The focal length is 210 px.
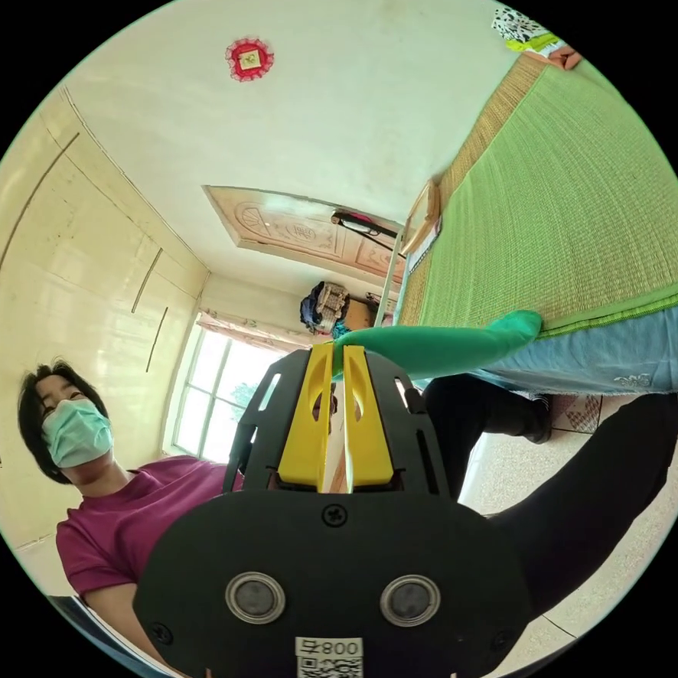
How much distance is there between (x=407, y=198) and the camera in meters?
1.21

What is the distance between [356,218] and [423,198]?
24.28 inches

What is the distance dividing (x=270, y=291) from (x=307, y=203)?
85.75 inches

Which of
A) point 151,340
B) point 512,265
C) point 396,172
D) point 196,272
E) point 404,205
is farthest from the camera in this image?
point 196,272

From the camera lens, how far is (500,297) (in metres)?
0.42

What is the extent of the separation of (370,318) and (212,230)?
2.32 meters

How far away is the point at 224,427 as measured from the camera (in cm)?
343.0

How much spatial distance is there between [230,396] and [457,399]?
3.87 m

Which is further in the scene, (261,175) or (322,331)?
(322,331)

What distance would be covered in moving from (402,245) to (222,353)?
11.659 feet

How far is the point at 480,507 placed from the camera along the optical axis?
0.69 m

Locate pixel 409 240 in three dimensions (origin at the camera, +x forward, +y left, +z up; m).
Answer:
(1.146, -0.407, 0.575)

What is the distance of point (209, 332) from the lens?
3.62 meters

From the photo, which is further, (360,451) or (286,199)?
(286,199)

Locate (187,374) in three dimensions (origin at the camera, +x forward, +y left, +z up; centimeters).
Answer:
(348.4, 293.2, -65.2)

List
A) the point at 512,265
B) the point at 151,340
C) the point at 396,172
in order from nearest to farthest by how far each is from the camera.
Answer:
the point at 512,265, the point at 396,172, the point at 151,340

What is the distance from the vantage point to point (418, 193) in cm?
113.7

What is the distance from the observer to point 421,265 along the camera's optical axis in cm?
106.0

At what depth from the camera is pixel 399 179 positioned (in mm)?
1083

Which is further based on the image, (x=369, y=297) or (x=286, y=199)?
(x=369, y=297)

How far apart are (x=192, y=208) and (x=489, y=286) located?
8.772 ft

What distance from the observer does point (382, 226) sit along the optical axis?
4.974ft

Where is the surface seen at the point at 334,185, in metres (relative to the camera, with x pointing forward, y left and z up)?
(1.281, 0.030, 1.065)
